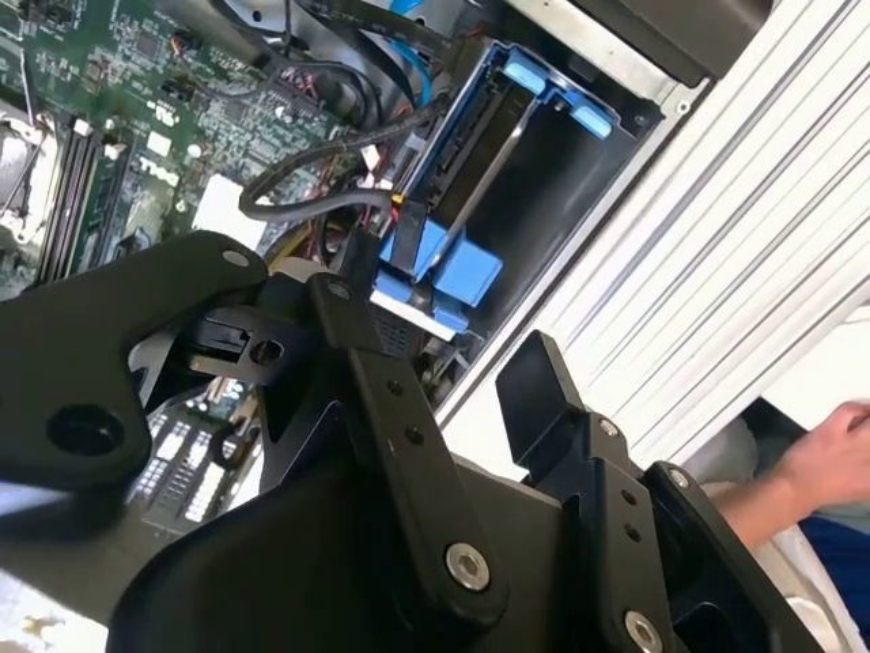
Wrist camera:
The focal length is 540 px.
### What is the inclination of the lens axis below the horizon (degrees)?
58°

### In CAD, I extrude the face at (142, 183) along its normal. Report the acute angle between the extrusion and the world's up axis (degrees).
3°

